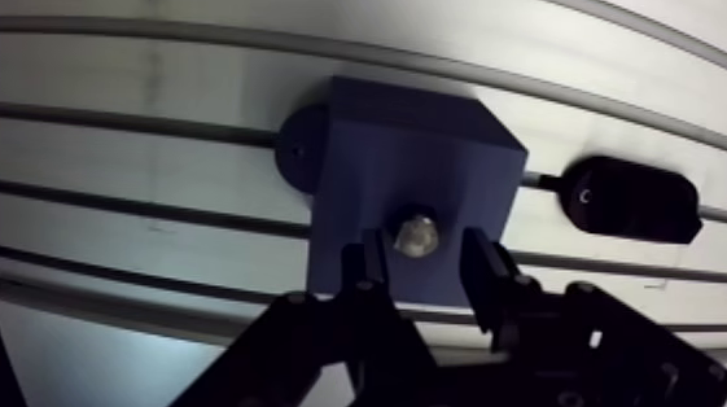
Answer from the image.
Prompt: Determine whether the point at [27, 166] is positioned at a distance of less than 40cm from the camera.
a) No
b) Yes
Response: b)

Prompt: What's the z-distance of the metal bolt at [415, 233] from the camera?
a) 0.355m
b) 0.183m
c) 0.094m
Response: b)

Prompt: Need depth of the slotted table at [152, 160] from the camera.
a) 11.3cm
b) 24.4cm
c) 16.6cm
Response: b)

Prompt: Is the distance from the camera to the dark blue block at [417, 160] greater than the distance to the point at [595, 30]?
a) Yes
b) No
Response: b)

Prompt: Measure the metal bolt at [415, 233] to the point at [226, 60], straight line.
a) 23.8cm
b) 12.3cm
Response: b)

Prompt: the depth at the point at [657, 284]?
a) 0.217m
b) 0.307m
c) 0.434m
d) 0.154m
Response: b)

